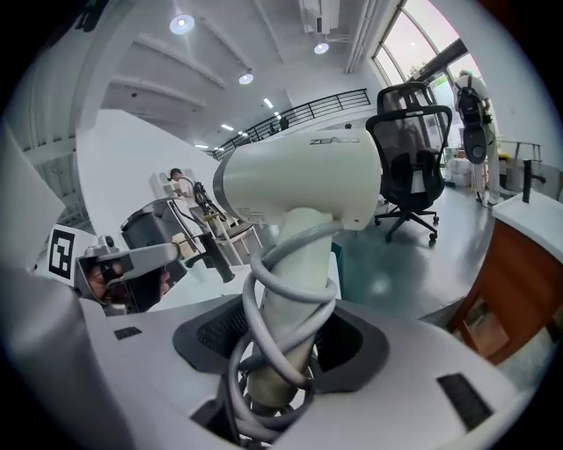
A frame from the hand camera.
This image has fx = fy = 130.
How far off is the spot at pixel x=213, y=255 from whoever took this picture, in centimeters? ~38.5 centimeters
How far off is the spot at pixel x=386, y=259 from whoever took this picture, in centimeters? ~81.8 centimeters
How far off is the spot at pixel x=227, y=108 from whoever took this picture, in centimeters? ~449.1 centimeters
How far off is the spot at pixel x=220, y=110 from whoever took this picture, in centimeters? ~442.8 centimeters
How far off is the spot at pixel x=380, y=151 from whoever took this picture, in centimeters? ~62.7 centimeters
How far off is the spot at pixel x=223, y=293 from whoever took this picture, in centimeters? ~37.5 centimeters
